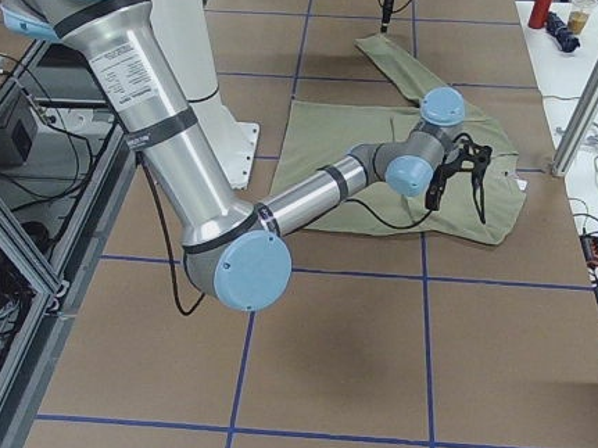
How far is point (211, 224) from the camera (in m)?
0.683
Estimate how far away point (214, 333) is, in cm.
114.9
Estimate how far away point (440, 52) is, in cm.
179.5
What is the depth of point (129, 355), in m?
1.113
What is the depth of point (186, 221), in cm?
69.0
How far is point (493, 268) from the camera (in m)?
1.252
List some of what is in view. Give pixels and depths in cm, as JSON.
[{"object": "long reacher grabber tool", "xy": [597, 133], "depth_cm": 168.8}, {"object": "folded dark blue umbrella", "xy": [557, 27], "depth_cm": 202.3}, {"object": "iced coffee cup", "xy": [579, 11], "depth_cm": 203.7}]
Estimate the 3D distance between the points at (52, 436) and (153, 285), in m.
0.388
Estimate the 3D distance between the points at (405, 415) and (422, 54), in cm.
131.8
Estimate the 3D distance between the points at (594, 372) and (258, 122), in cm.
113.4
